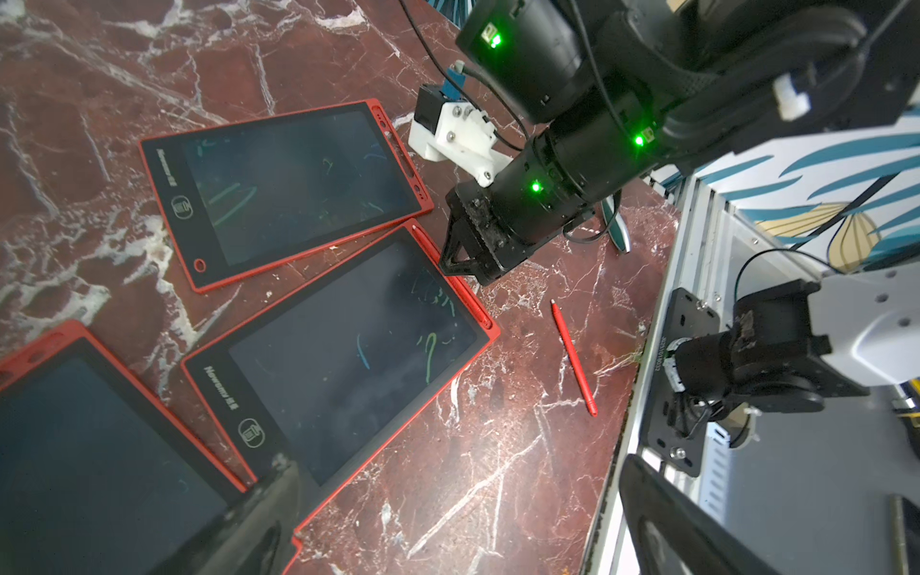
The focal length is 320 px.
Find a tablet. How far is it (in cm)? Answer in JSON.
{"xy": [273, 188], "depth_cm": 30.1}
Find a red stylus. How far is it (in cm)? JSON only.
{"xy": [557, 314], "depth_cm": 35.2}
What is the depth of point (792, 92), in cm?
11.1
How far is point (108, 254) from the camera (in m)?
0.248
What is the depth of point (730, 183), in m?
0.506
